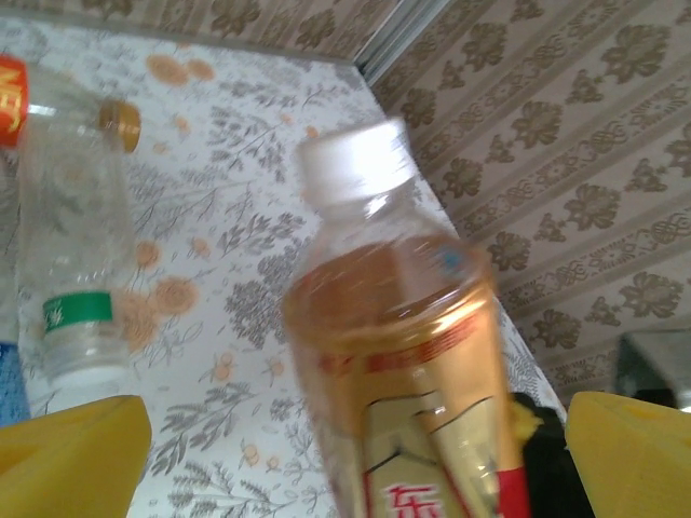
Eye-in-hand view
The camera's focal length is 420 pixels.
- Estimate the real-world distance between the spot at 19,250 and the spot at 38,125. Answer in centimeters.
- Taking depth into account, the spot at 19,250 and the spot at 38,125 are 8.1 cm apart.
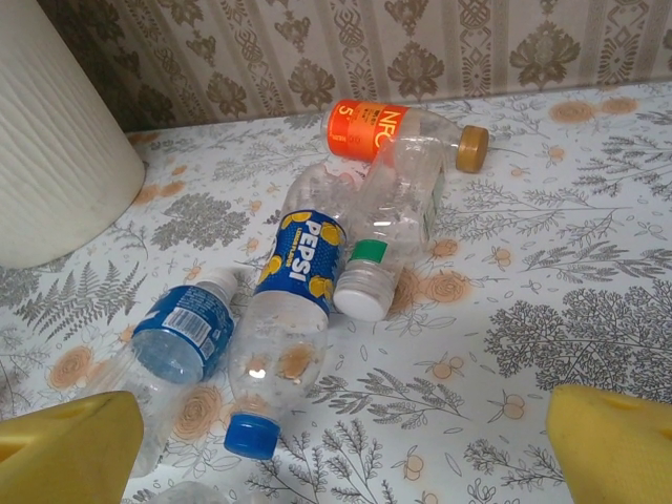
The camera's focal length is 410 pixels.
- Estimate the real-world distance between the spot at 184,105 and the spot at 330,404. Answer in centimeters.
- Taking depth into account, the spot at 184,105 and the spot at 330,404 are 55.3 cm apart.
